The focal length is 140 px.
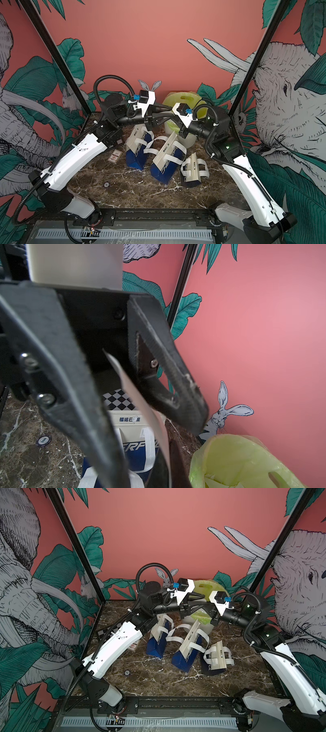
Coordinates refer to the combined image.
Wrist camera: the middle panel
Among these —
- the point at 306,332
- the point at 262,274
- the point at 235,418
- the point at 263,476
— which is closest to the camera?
the point at 263,476

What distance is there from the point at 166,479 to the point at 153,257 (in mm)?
762

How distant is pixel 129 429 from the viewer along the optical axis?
346 millimetres

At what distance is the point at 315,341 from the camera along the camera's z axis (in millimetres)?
382

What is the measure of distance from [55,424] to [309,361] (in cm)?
58.4

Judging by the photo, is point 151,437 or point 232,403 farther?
point 232,403

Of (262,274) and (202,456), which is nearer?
(202,456)

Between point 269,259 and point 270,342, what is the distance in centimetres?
26.7

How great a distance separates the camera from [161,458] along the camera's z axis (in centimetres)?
7.4

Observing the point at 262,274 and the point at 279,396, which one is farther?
the point at 262,274

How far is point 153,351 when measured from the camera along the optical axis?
7.7cm

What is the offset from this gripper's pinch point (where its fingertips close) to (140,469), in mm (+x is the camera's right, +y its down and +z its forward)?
(-62, 203, 266)

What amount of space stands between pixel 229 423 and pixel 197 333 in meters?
0.418

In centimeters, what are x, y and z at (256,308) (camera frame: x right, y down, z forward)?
(34.4, -19.5, 49.7)

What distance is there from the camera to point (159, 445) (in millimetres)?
79

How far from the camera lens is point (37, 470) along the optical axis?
0.406 metres

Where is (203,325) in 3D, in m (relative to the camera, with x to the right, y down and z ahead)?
(0.203, -0.188, 0.675)

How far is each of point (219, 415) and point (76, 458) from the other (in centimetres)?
57.6

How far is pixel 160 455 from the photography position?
0.077 meters

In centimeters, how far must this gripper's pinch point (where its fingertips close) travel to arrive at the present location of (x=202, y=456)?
22.8

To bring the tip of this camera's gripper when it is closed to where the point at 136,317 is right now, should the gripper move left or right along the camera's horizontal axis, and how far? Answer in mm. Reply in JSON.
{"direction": "left", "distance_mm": 19}

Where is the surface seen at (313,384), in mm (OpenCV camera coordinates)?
(439, 49, 385)

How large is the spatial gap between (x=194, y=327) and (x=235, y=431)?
0.492 metres

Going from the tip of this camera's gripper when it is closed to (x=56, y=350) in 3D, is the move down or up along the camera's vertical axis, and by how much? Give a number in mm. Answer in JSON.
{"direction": "up", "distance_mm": 58}

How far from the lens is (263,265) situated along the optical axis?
1.569 ft

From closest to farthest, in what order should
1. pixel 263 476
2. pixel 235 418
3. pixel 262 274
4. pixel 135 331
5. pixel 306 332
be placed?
pixel 135 331
pixel 263 476
pixel 306 332
pixel 262 274
pixel 235 418

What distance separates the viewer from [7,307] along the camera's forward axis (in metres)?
0.052
